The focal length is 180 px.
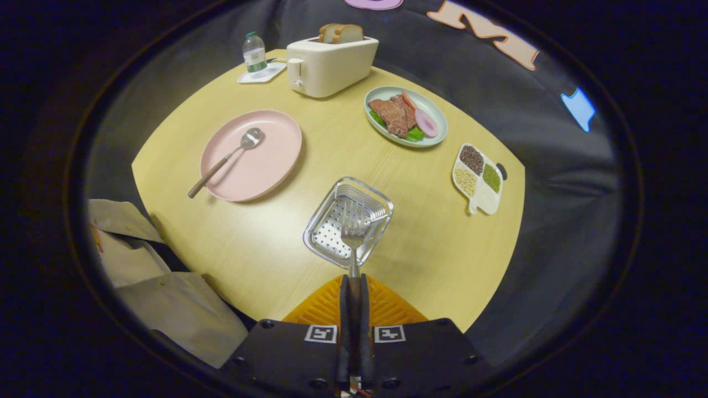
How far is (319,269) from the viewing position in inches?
11.20

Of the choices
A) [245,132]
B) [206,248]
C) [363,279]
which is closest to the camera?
[363,279]

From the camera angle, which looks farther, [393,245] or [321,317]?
[393,245]

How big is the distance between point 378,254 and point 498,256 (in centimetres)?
32.9

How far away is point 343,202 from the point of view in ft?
0.947

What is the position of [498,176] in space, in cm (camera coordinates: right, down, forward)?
(36.4, -8.8, 36.2)

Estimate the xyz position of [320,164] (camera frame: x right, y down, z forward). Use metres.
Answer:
(-0.070, -0.088, 0.321)

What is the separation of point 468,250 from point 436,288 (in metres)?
0.118

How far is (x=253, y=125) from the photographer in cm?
30.3

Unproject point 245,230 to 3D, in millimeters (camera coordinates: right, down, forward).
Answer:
(-204, 51, 279)

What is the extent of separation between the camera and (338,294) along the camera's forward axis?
0.108 meters

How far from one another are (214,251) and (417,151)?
481mm

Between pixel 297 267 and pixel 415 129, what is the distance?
38.6cm

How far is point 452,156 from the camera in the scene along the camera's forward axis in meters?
0.371

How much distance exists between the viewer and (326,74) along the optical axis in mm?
263

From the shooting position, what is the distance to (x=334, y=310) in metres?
0.088

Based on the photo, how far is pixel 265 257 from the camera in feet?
0.905

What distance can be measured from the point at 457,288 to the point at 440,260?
0.097 m

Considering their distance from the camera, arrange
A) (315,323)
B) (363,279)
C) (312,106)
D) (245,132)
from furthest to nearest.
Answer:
(312,106), (245,132), (363,279), (315,323)

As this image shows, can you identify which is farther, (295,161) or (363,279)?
(295,161)

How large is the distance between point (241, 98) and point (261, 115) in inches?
6.65

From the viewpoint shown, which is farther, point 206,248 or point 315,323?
point 206,248

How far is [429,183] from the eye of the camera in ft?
1.135
